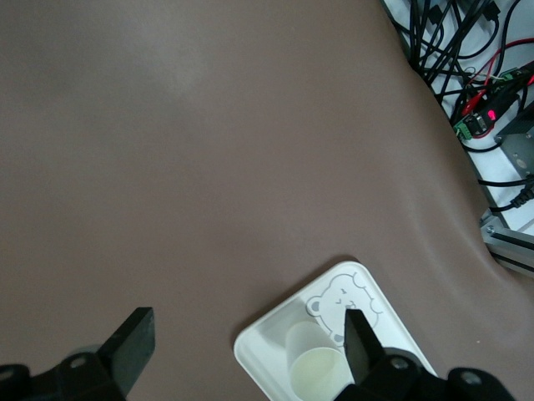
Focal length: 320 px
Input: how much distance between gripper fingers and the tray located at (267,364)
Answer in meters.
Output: It's 0.341 meters.
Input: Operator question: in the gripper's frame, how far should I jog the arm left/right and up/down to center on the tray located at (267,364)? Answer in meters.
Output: Move 0.007 meters right and 0.193 meters down.
